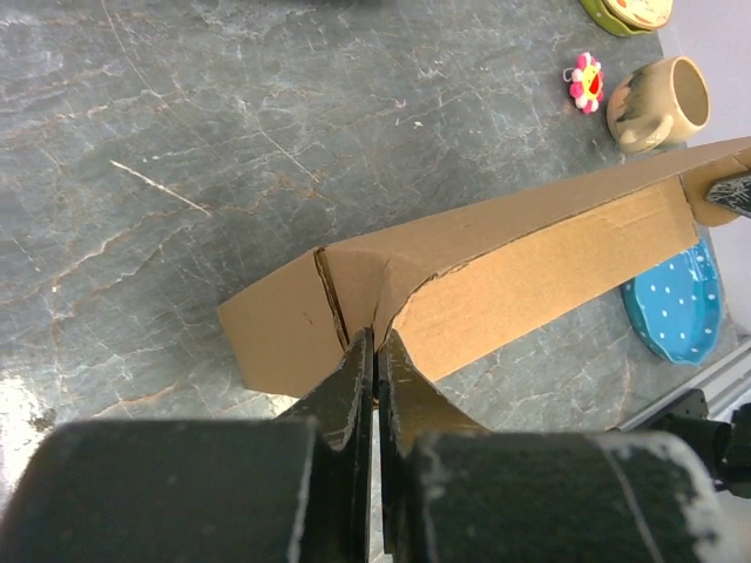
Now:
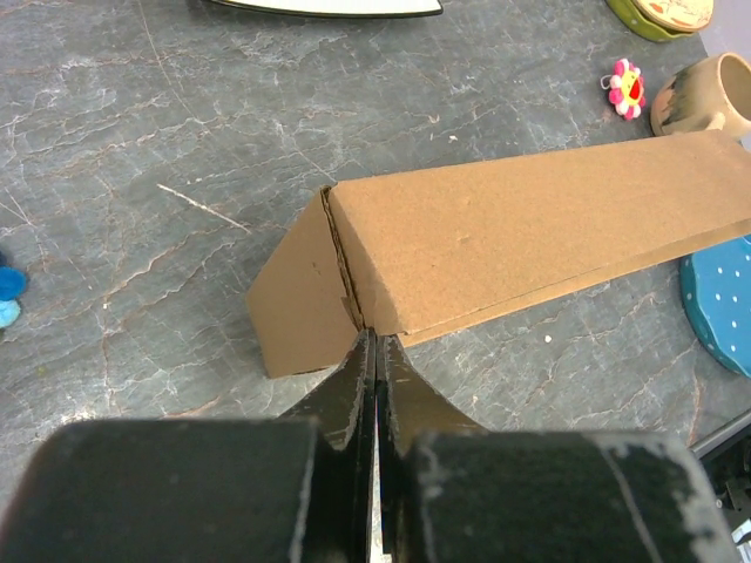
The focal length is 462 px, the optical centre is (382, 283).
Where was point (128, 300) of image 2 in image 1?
[79, 284]
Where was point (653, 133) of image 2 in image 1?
[608, 128]
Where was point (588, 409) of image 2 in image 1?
[531, 392]
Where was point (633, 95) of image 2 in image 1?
[592, 90]
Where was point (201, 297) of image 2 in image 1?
[158, 281]
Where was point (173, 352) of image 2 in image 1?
[128, 337]
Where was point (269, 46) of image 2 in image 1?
[232, 15]
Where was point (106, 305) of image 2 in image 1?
[55, 288]
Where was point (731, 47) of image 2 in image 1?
[685, 48]
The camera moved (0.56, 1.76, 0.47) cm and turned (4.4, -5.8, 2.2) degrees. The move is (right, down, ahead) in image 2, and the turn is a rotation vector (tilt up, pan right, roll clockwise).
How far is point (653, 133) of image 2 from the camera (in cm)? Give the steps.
In image 1: (608, 128)
Lens distortion: small
Corrected for the turn = (608, 128) rotated by (-4.4, 5.8, -2.2) degrees = (657, 149)
Parallax in y = 149 - 133 = 16 px
Pixels from centre = 149 - 283 = -134 px
Depth = (focal length * move down - pixels from centre * move ahead) / parallax = (462 * 1.76 - (-134) * 0.47) / 16 = (813.12 - (-62.98)) / 16 = 876.1 / 16 = 54.8 cm
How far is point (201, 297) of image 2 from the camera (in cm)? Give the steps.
In image 1: (158, 281)
Lens distortion: small
Corrected for the turn = (158, 281) rotated by (-4.4, 5.8, -2.2) degrees = (213, 323)
Parallax in y = 323 - 297 = 26 px
Pixels from centre = 323 - 283 = 40 px
Depth = (focal length * move down - pixels from centre * move ahead) / parallax = (462 * 1.76 - 40 * 0.47) / 26 = (813.12 - 18.8) / 26 = 794.32 / 26 = 30.6 cm
